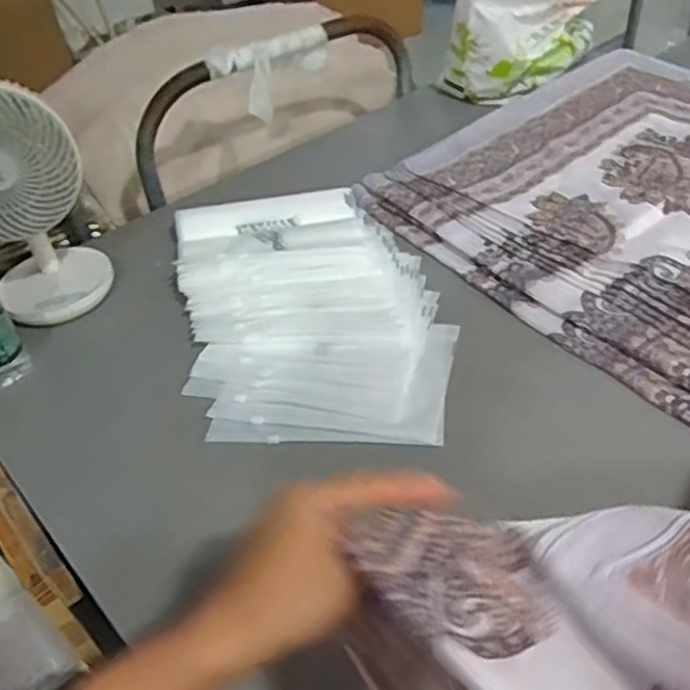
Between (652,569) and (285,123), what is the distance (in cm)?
114.6

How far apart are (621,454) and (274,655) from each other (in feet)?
1.266

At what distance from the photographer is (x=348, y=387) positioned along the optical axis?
0.705m

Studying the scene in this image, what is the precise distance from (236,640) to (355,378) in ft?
1.245

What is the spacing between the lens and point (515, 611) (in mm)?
383

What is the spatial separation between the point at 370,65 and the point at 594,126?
55.1 cm

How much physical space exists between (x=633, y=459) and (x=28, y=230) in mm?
669

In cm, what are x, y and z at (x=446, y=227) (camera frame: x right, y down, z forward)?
(12.7, -14.6, 88.8)

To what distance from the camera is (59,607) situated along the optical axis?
61.1 cm

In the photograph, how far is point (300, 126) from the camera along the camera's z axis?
1.393 metres

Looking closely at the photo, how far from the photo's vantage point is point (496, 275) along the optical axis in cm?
80.7

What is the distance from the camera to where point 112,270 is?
2.848ft

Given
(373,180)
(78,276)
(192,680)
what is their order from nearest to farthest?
(192,680) < (78,276) < (373,180)

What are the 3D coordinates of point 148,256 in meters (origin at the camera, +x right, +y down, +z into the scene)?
(-0.242, -0.109, 0.892)

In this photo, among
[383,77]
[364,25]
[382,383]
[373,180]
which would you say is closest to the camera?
[382,383]

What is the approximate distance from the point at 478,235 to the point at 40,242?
1.662 feet

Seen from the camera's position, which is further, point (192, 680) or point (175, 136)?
point (175, 136)

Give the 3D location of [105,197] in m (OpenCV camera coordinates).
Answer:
(-0.417, -0.255, 1.271)

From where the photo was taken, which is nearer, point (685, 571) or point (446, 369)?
point (685, 571)

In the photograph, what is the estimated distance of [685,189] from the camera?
34.17 inches

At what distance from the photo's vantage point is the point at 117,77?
4.091 ft

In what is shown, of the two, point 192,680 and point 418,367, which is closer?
point 192,680

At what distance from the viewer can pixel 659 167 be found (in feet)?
3.011
